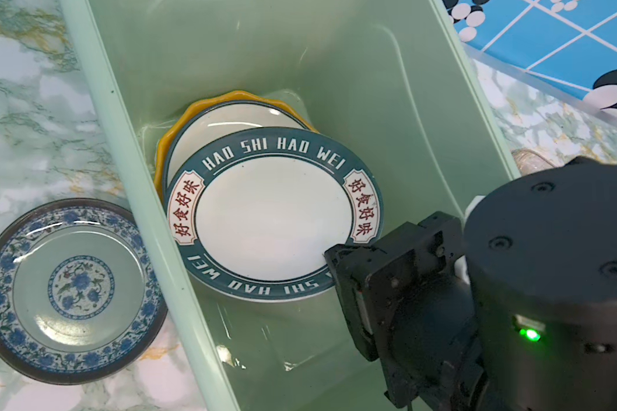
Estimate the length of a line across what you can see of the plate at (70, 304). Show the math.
True span ~ 15.1 cm
Endpoints: (33, 210), (99, 378)
Span in pixels = sqrt((99 - 33)**2 + (378 - 210)**2) = 180 px
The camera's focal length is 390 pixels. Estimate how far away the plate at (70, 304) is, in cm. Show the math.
Distance from the camera = focal length * true span / span in pixels = 390 * 15.1 / 180 = 32.7 cm
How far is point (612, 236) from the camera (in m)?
0.099
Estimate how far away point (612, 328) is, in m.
0.092
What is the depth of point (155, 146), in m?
0.401
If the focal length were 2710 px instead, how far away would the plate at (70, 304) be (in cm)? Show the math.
Distance from the camera = focal length * true span / span in pixels = 2710 * 15.1 / 180 = 227.3 cm
